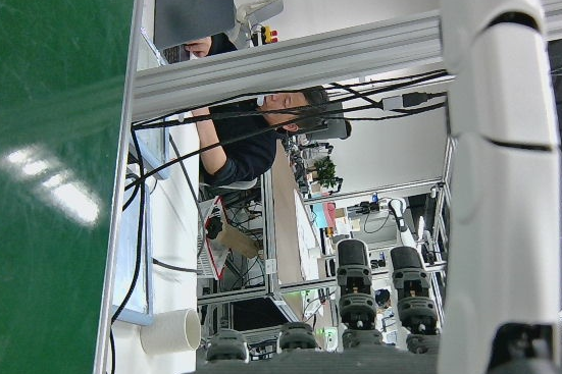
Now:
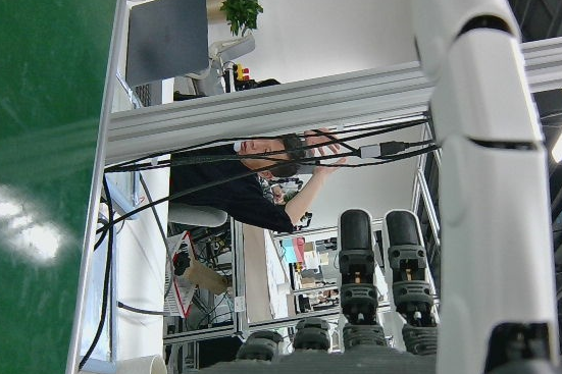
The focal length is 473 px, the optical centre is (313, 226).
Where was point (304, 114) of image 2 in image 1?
[325, 67]
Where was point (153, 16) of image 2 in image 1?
out of view
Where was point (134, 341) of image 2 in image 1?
[169, 296]
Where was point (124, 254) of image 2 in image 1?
[158, 214]
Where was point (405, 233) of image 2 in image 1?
moved
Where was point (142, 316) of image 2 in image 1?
[176, 273]
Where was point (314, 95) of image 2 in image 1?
[336, 46]
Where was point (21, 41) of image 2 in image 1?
out of view
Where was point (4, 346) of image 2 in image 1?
[45, 274]
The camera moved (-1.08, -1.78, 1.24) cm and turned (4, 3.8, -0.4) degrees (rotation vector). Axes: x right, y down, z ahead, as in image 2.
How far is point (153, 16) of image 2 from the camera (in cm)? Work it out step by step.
Same point in image 1: out of view, so can't triangulate
Depth by eye ~ 130.8 cm
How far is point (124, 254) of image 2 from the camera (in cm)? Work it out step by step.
Same point in image 1: (158, 214)
Lens distortion: small
With the camera's turn undone = (158, 214) rotated by (-4, -3.8, 0.4) degrees = (122, 246)
Disparity in y = 246 - 254 = -8 px, too small to triangulate
Depth by eye ~ 101.0 cm
